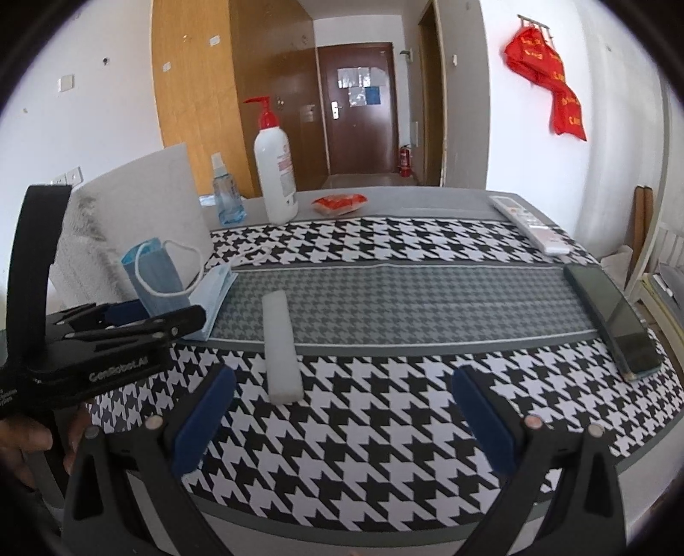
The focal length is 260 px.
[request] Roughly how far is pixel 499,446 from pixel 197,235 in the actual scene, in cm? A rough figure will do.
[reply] It's about 34 cm.
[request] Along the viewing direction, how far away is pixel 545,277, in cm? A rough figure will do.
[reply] It's roughly 23 cm from the lens.
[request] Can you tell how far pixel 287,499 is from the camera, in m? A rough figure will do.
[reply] It's roughly 0.10 m from the lens.
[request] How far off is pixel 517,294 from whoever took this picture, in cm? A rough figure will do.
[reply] 21 cm from the camera.
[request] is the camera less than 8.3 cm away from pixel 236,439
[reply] no
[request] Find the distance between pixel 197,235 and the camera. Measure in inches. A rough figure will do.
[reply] 11 in.
